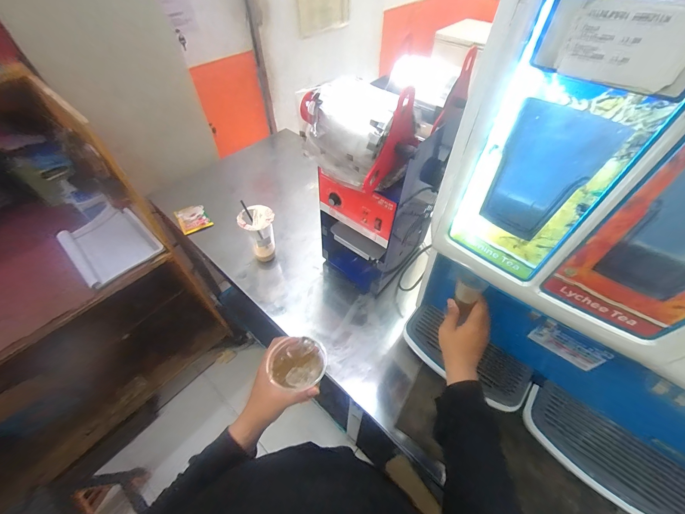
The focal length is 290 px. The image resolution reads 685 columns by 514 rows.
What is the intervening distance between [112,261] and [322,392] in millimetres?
904

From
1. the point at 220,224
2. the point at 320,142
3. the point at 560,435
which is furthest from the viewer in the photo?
the point at 220,224

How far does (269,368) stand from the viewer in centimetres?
43.5

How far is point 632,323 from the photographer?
0.297 meters

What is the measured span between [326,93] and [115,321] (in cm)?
142.8

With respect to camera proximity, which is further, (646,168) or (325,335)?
(325,335)

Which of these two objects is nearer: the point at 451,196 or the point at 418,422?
the point at 451,196

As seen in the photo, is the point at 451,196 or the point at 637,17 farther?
the point at 451,196

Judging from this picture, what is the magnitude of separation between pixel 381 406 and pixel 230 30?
1643 mm

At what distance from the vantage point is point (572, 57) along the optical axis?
0.682ft

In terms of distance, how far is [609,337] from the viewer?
0.329 m

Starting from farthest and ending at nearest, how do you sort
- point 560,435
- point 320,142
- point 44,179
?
1. point 44,179
2. point 560,435
3. point 320,142

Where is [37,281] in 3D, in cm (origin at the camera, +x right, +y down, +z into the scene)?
(-88.9, 7.1, 84.1)

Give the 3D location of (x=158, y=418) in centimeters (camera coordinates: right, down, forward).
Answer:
(-81.8, 71.8, 128.6)

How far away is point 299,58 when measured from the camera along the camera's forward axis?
158.0 cm

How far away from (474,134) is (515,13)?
9.6cm

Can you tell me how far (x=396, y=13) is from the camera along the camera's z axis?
6.130 ft

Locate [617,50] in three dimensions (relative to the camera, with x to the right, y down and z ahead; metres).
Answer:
(0.182, -0.137, 0.191)

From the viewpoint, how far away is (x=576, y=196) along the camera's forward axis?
0.259 metres

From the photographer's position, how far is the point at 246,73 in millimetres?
1320

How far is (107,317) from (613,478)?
5.559ft

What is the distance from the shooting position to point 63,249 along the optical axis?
871 mm

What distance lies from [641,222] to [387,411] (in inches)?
20.76
